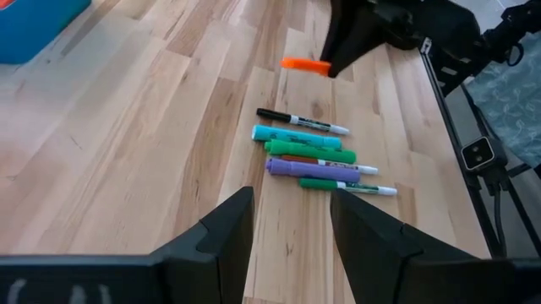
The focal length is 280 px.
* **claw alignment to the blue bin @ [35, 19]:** 274 mm left, 93 mm up
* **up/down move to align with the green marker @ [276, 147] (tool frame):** 50 mm down
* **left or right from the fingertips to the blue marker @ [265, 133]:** left
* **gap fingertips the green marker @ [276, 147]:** 227 mm
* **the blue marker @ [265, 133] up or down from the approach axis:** down
